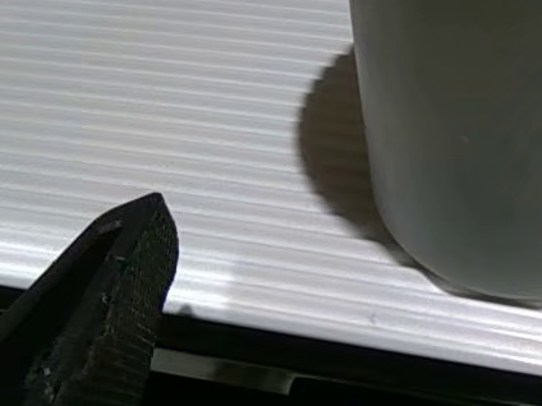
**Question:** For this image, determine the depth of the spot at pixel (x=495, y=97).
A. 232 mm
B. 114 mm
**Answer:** B

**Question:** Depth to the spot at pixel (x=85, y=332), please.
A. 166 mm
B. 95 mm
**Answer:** B

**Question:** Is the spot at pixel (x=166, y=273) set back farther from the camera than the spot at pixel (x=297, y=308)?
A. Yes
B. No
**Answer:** B

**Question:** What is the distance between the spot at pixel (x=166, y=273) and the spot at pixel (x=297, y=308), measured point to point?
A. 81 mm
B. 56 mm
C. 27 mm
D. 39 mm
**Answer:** D

